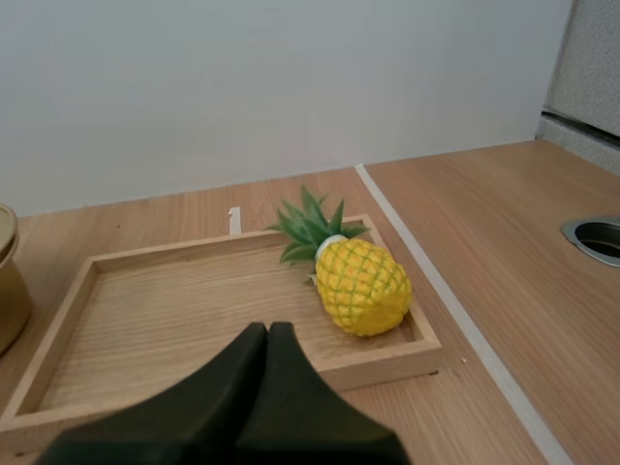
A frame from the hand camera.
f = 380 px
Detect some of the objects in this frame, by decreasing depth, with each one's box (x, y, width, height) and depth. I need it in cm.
- gold container: [0, 204, 33, 150], 28.6 cm
- wooden tray: [0, 232, 441, 219], 28.5 cm
- yellow toy pineapple: [269, 187, 143, 149], 22.7 cm

